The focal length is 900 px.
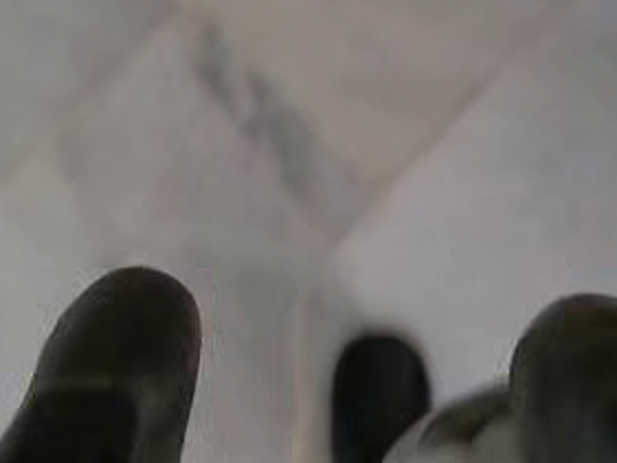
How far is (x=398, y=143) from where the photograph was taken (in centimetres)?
65.5

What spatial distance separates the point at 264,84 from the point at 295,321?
17.3 centimetres

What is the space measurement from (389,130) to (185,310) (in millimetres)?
566

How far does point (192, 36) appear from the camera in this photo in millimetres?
661

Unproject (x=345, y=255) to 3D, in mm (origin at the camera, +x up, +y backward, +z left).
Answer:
(-19, -648, -26)

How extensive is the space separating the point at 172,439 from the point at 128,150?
0.581 m

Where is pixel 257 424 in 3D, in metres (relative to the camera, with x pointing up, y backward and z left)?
(-0.141, -0.636, 0.037)

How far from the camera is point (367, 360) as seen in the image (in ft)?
2.064

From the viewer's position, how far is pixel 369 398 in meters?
0.618

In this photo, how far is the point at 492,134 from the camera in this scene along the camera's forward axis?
0.657 m

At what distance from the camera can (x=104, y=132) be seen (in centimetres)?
65.4

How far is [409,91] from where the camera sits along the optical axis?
65.9 cm

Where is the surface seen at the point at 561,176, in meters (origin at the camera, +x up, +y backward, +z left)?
(0.038, -0.655, -0.182)

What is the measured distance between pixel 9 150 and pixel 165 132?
0.115m

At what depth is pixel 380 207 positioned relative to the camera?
2.137 ft

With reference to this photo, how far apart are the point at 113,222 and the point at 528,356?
0.572 metres

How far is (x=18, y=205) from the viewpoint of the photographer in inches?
25.60
